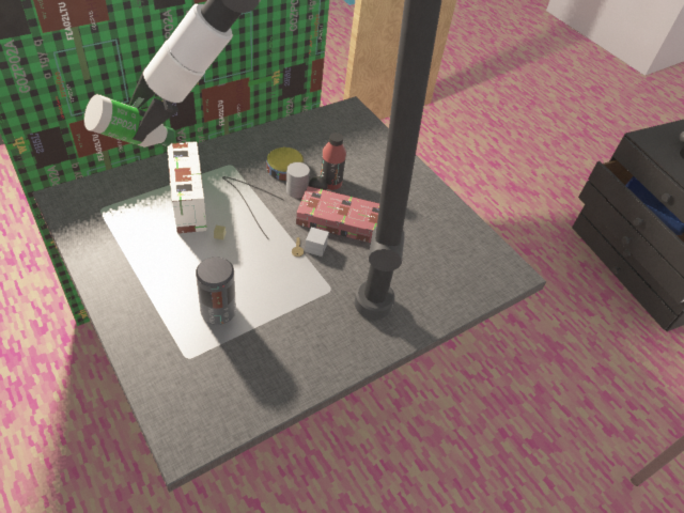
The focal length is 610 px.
### Which has more distance from the camera: the cylinder near <297, 180> or the spot at pixel <157, 151>? Answer in a sentence.
The spot at pixel <157, 151> is farther.

### For this image, is the camera closer to the spot at pixel <499, 403> or not, when compared with the bottle near <333, 161>? Answer yes or no.
No.

### Find the depth of the can near <282, 161>. Answer in a sentence.
The depth is 138 cm.

